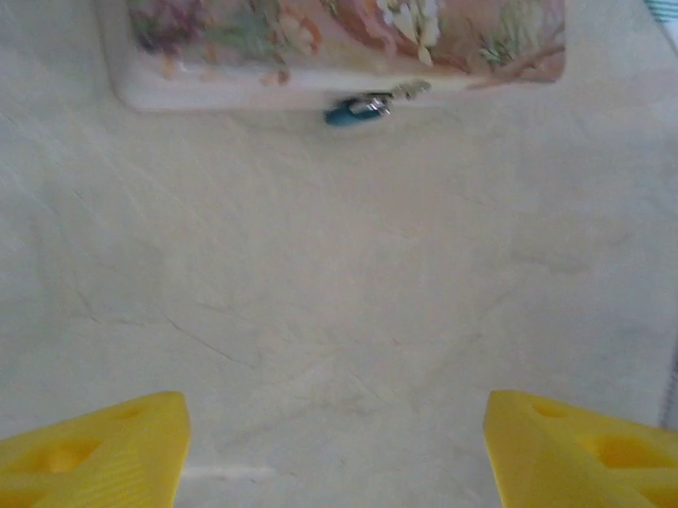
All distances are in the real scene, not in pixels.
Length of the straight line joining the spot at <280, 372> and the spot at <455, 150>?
About 21.3 cm.
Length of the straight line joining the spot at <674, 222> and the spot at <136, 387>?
About 69.9 cm.
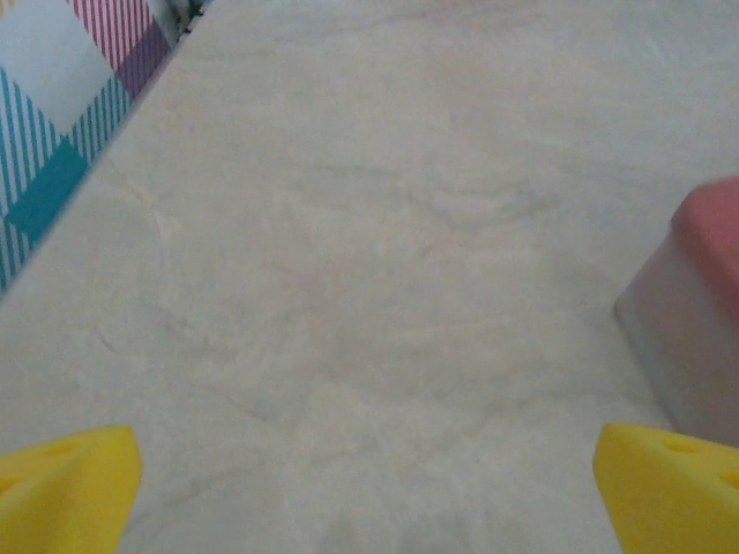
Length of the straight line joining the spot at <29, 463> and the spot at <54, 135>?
About 39.2 cm.
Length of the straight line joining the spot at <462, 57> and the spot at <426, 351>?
About 24.2 cm.
